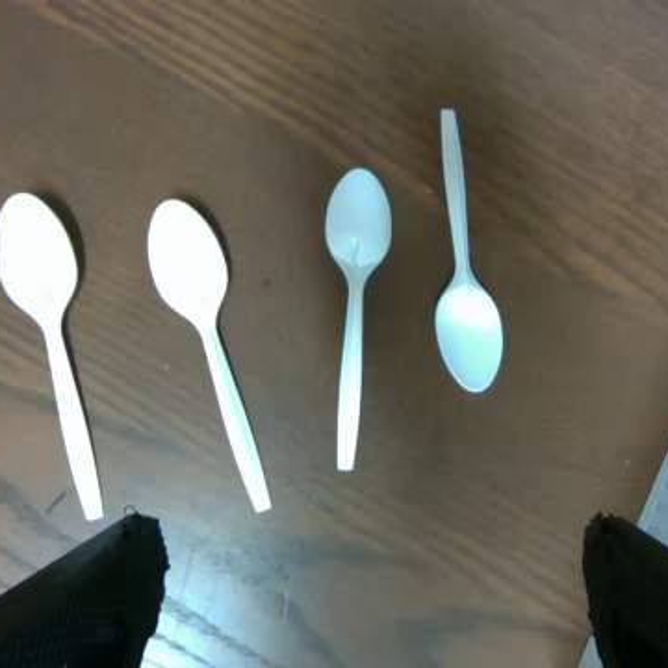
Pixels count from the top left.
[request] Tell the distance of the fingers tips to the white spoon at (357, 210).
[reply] 10.5 inches
